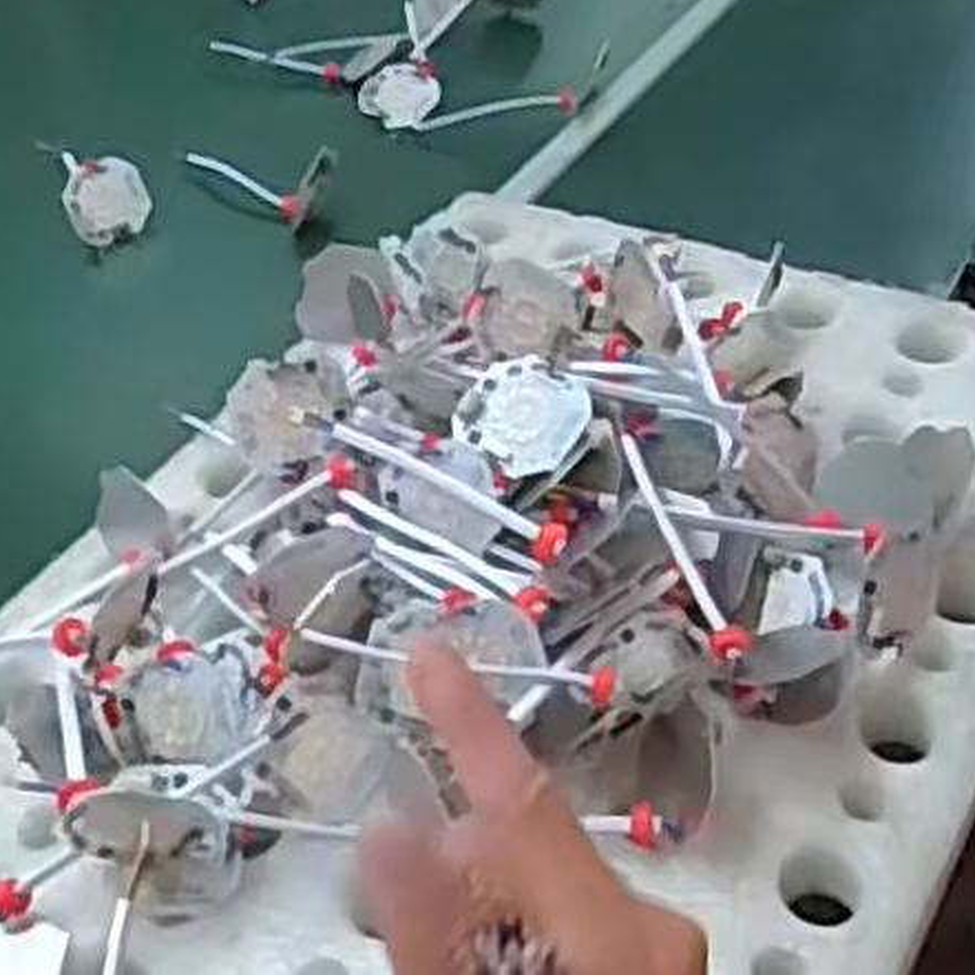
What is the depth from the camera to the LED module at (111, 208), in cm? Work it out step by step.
Edges: (103, 155), (103, 252)
True span across the view ~ 5.9 cm
Span in pixels = 252 - 155 = 97 px
Focal length ~ 1450 px
Depth = focal length * true span / span in pixels = 1450 * 5.9 / 97 = 88.2 cm
